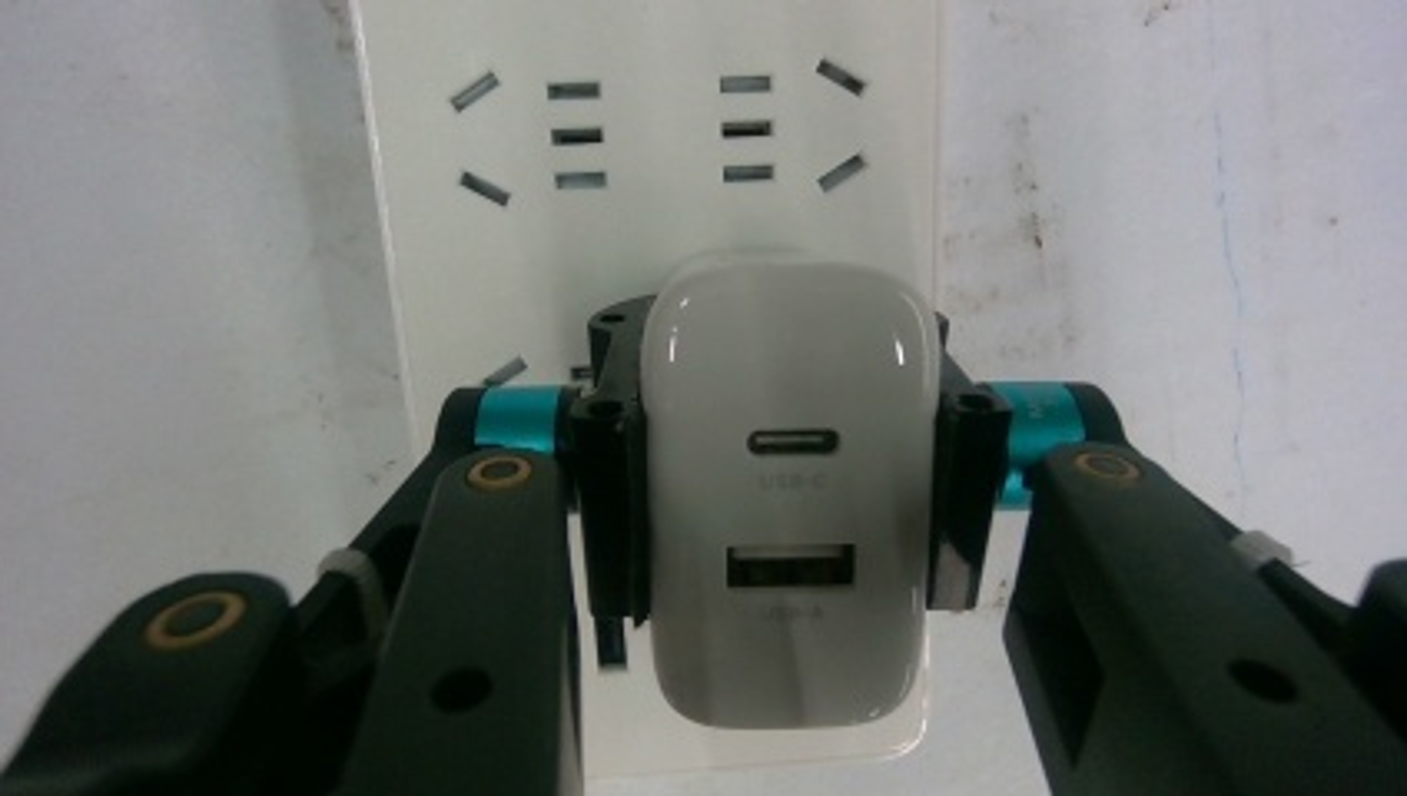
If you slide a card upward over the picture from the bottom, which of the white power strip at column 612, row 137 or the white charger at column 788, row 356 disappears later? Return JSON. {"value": "the white power strip"}
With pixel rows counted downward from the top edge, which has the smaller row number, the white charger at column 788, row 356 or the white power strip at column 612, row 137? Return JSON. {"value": "the white power strip"}
